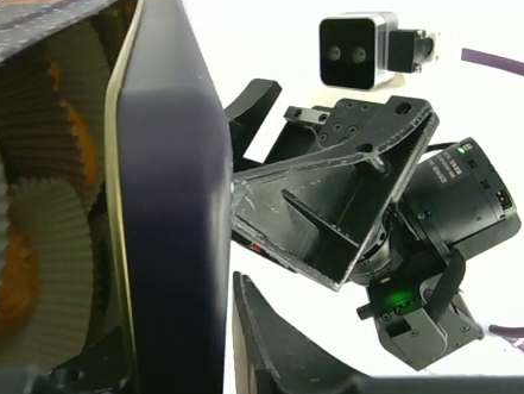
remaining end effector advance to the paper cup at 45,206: 0.03m
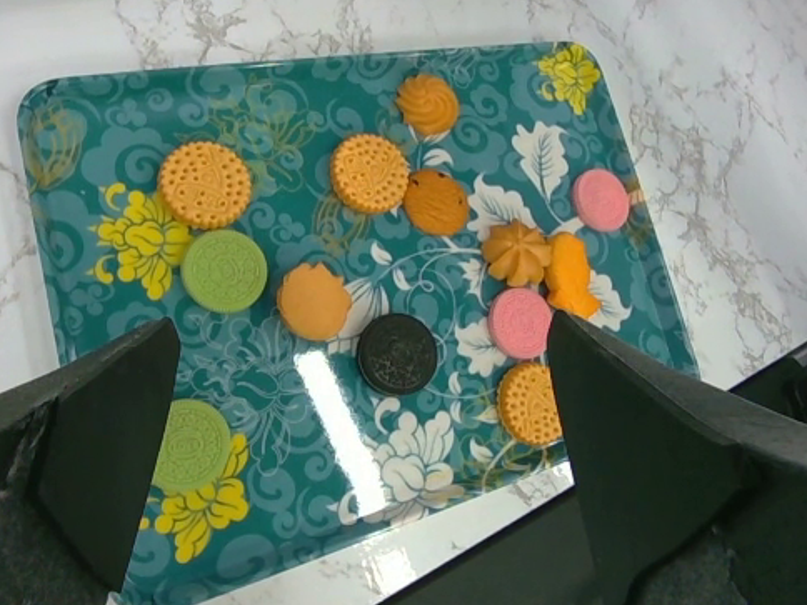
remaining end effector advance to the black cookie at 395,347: 0.11m
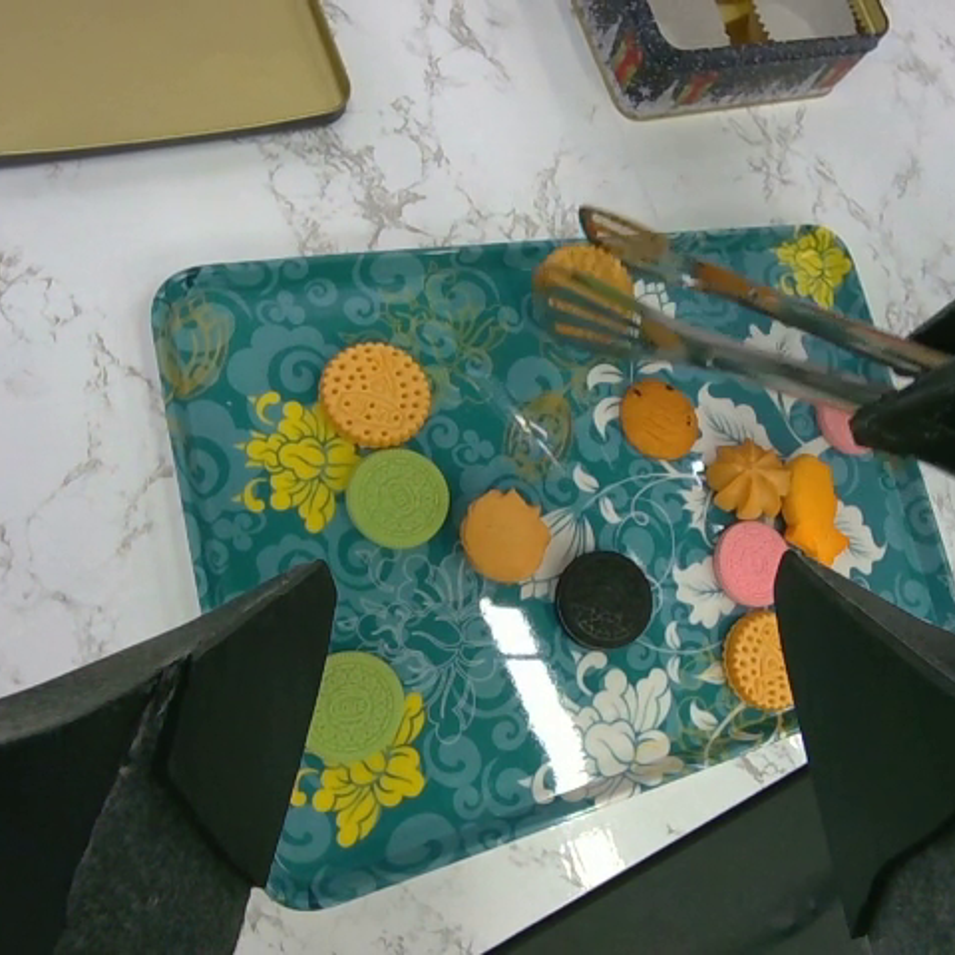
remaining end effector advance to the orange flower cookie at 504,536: 0.12m
